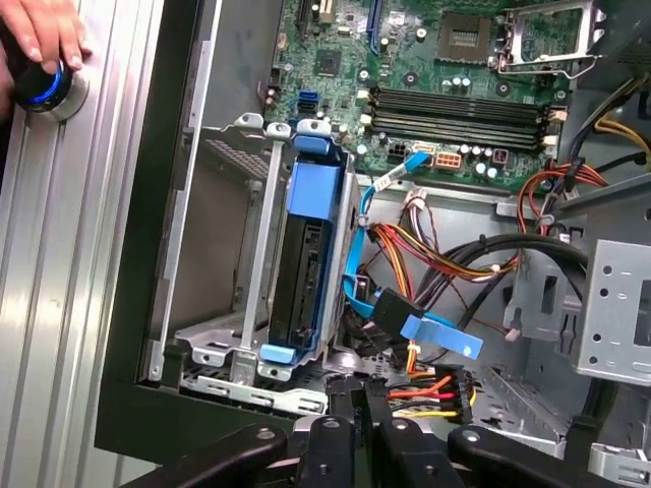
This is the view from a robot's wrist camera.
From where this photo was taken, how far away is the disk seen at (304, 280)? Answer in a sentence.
The depth is 20.4 centimeters.
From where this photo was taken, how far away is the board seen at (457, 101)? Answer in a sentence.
The depth is 32.3 centimeters.
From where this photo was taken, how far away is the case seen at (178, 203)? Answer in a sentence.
The depth is 19.9 centimeters.
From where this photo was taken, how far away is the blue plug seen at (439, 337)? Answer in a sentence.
The depth is 14.3 centimeters.
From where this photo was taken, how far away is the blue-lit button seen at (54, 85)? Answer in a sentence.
The depth is 36.8 centimeters.
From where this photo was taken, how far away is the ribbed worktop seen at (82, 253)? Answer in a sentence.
The depth is 39.0 centimeters.
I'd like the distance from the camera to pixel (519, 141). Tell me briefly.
31.5 centimeters or so.
